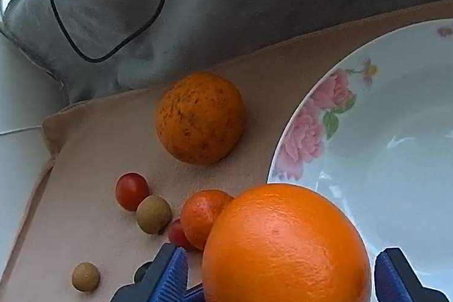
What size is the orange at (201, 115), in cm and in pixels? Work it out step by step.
Physical size ≈ 6.9 cm
Edge pixels: (174, 157), (226, 79)
Apparent size = √((226 − 174)² + (157 − 79)²) = 94 px
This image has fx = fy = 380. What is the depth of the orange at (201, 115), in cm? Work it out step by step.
Depth = focal length × physical size ÷ apparent size = 380 × 6.9 ÷ 94 = 27.9 cm
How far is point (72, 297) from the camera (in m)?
0.299
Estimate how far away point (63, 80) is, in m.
0.463
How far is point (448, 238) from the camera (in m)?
0.166
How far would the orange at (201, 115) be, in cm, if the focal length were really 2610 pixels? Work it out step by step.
Depth = focal length × physical size ÷ apparent size = 2610 × 6.9 ÷ 94 = 191.6 cm
